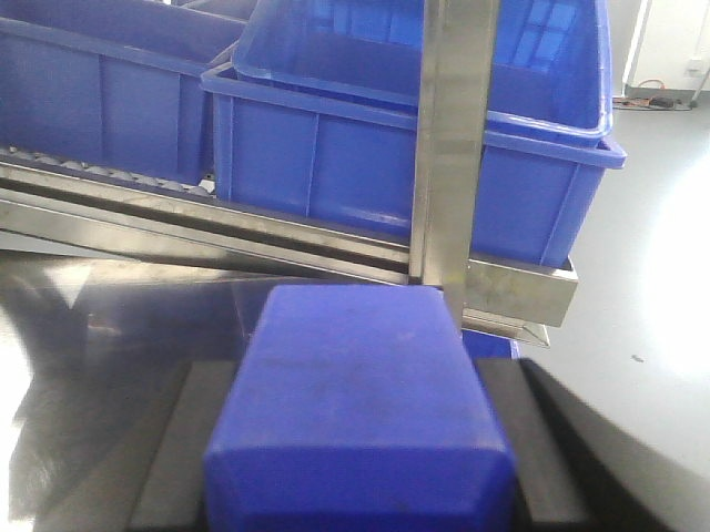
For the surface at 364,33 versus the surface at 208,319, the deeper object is the surface at 364,33.
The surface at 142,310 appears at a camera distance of 57cm.
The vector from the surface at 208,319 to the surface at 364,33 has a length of 55cm.
